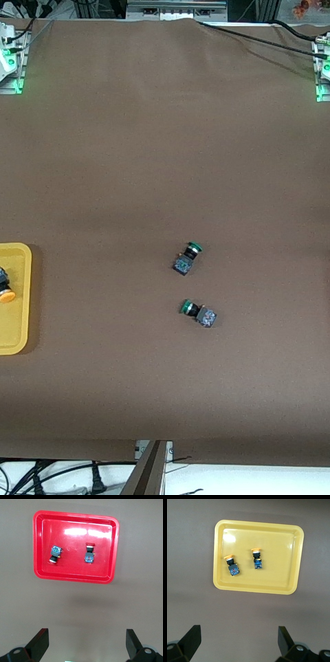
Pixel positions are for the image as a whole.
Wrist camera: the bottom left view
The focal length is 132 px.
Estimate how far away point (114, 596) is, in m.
0.594
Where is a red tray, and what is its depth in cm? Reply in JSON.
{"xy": [74, 572], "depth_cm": 57.0}
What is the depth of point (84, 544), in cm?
54.5
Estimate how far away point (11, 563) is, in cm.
56.3
